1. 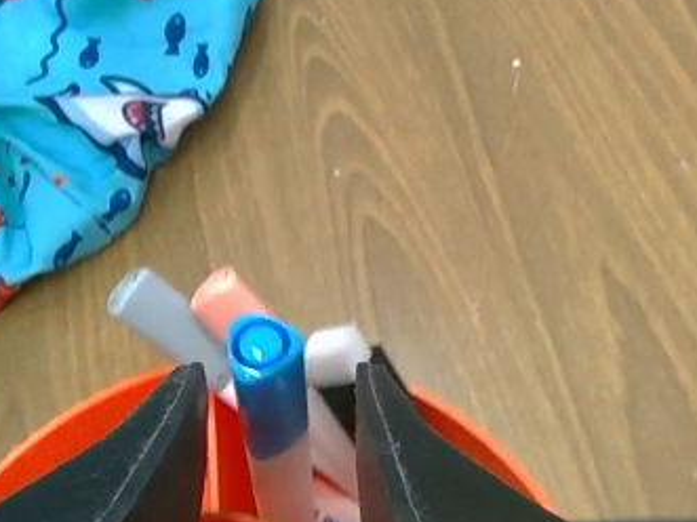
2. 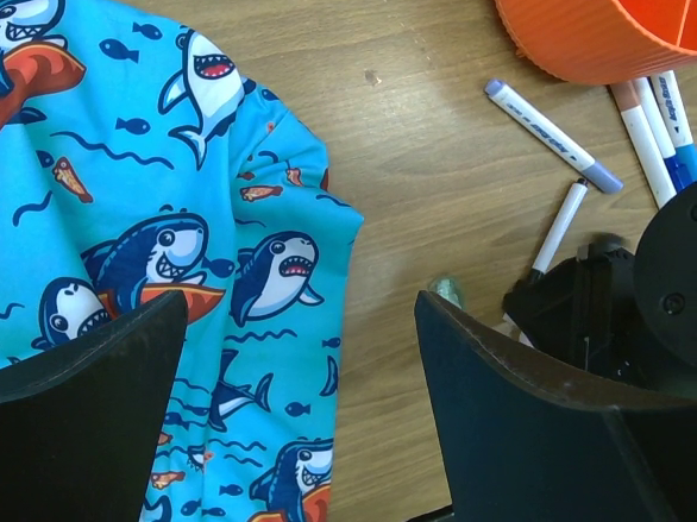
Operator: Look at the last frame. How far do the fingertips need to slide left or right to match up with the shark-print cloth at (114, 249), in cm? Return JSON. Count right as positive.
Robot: {"right_cm": -10}
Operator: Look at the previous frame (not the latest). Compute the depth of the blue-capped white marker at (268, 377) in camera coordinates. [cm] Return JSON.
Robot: {"estimate_cm": 13}
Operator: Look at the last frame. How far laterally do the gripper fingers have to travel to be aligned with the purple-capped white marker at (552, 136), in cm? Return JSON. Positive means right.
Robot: {"right_cm": 16}
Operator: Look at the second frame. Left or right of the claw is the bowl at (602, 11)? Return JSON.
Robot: {"estimate": "right"}
